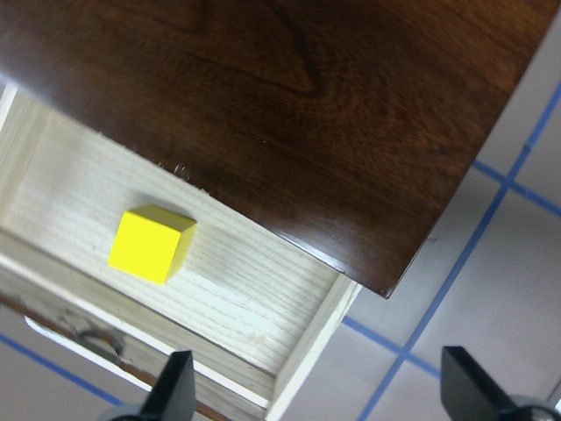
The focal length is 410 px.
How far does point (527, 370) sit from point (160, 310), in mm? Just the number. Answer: 436
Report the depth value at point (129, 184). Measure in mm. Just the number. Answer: 389
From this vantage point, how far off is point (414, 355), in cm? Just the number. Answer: 49.5
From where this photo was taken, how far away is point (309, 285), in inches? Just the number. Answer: 15.7
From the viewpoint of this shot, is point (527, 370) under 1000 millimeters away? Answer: yes
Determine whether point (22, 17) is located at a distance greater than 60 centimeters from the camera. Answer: no
